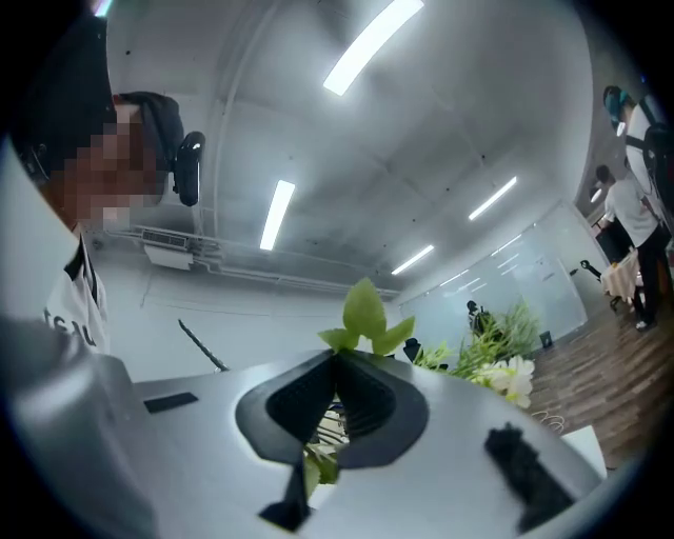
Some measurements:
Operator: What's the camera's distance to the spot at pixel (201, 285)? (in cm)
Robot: 251.1 cm
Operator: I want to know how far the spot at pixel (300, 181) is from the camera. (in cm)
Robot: 236.6 cm
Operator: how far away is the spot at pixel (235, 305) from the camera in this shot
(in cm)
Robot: 270.0 cm
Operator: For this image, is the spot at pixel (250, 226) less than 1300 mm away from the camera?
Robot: nope
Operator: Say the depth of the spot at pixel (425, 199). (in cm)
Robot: 301.8 cm
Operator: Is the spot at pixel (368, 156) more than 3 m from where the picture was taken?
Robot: nope
